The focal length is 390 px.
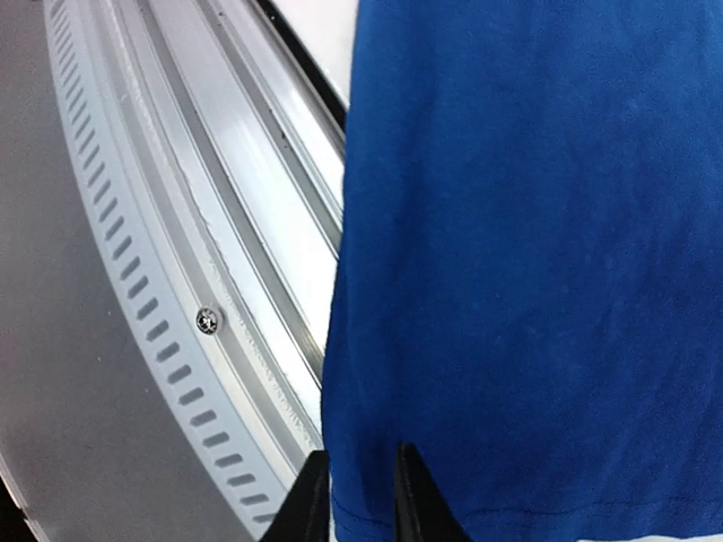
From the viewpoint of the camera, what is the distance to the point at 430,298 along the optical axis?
0.112 meters

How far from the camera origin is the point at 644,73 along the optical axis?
84 mm

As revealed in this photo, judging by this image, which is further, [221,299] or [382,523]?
[221,299]

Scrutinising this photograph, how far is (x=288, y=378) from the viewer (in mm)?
134

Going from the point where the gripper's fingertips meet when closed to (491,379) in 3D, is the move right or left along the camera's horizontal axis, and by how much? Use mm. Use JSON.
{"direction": "right", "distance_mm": 41}

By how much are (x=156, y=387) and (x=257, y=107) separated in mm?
129

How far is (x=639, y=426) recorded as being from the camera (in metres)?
0.094

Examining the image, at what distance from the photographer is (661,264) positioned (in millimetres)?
89

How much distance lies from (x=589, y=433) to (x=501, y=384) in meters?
0.035

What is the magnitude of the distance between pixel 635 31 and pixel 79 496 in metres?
0.404

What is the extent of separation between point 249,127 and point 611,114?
0.394ft

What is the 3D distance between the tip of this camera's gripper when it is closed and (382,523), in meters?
0.037

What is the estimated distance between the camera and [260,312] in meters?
0.135

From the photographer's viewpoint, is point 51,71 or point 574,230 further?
point 51,71

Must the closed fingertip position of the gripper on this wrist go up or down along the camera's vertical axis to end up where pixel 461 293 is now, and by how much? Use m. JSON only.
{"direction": "up", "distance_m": 0.045}

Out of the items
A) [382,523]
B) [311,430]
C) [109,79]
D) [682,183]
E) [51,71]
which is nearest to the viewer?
[682,183]

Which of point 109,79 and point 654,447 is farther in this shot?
point 109,79

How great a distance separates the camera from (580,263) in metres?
0.098

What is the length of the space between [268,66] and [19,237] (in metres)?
0.213

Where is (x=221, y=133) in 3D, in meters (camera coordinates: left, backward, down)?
(0.049, -0.135, -0.050)

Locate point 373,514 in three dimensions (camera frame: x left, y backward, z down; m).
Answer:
(-0.007, -0.109, 0.080)

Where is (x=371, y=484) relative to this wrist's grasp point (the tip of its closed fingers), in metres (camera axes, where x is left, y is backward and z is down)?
(-0.005, -0.017, 0.017)

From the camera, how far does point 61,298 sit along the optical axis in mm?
181

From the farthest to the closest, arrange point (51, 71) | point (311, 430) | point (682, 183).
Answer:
point (51, 71) > point (311, 430) > point (682, 183)

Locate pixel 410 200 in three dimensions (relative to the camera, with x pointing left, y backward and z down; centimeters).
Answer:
(-1.7, -11.1, -2.0)

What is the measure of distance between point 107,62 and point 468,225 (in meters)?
0.191

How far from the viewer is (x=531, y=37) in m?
0.095
